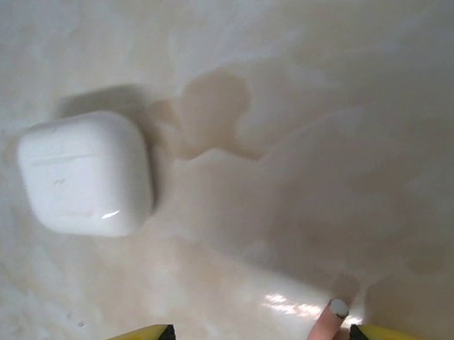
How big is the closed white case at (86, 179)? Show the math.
True size: about 4.2 cm
Edges: (74, 116), (98, 234)
Size in pixels = sqrt((98 - 74)^2 + (234 - 116)^2) = 120 px
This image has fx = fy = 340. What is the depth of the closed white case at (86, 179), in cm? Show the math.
Distance from the camera = focal length * true size / size in pixels = 340 * 4.2 / 120 = 11.9 cm
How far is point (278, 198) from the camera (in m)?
0.104
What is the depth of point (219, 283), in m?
0.122
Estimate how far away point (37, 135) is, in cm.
12.3
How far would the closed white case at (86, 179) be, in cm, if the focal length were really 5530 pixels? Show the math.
Distance from the camera = focal length * true size / size in pixels = 5530 * 4.2 / 120 = 193.6 cm
